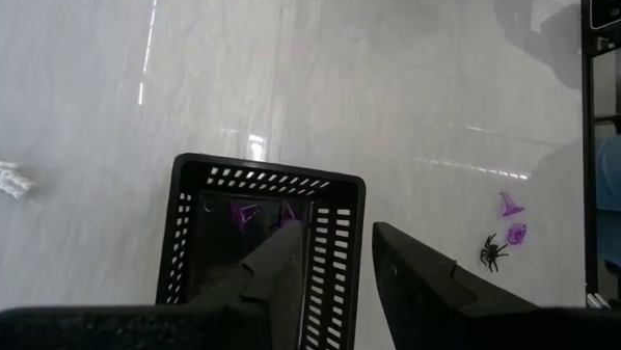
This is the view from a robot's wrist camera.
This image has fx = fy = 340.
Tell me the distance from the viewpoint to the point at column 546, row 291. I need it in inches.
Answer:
Estimated at 13.2 inches.
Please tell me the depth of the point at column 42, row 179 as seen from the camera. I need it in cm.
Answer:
Roughly 19.4 centimeters.
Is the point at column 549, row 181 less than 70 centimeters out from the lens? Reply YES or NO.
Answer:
YES
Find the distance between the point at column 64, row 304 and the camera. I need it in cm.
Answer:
The depth is 19.4 centimeters.
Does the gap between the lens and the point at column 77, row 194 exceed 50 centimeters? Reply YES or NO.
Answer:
NO
